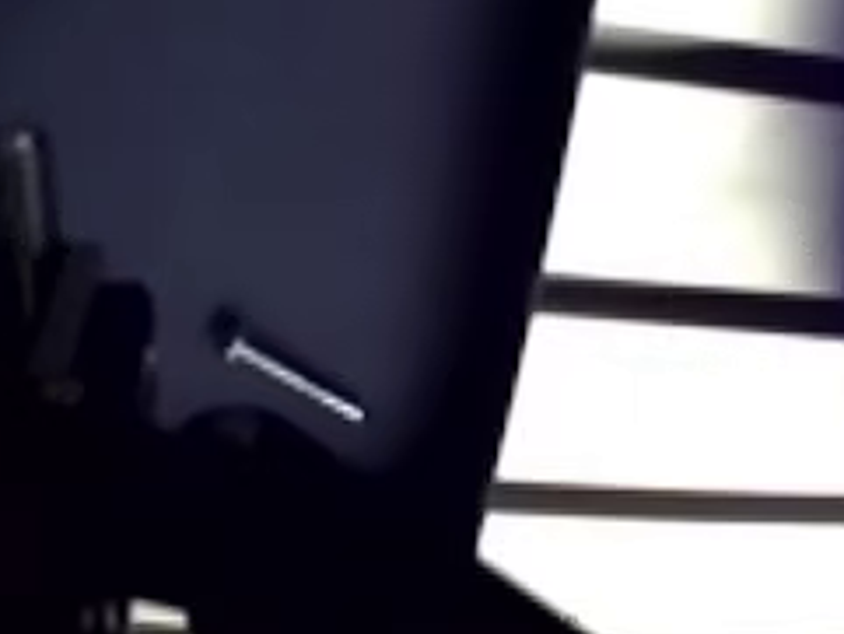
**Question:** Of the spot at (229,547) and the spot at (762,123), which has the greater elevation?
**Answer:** The spot at (229,547)

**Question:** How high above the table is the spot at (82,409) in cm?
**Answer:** About 10.5 centimeters

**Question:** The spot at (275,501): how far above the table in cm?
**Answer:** About 12.2 centimeters

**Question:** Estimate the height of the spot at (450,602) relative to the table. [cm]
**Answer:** About 13.7 centimeters

